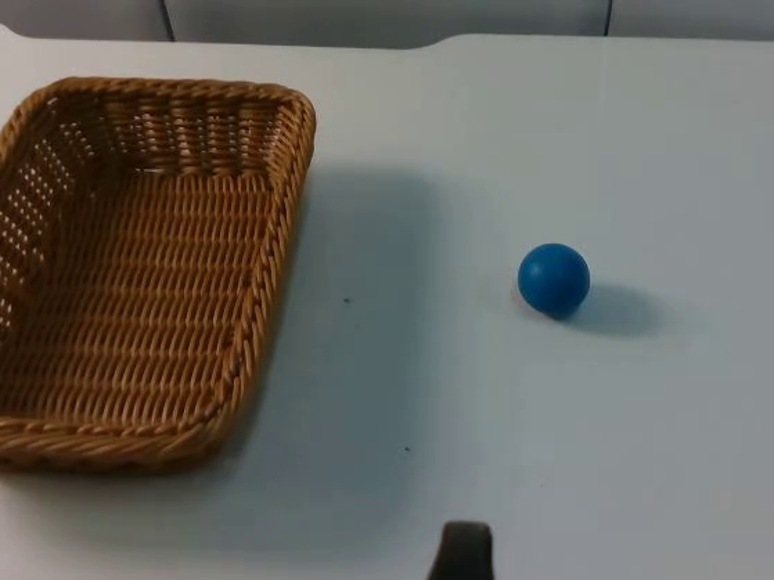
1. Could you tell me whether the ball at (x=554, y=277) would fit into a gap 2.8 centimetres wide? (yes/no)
No
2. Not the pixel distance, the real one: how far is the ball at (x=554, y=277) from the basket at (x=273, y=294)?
16.5 centimetres
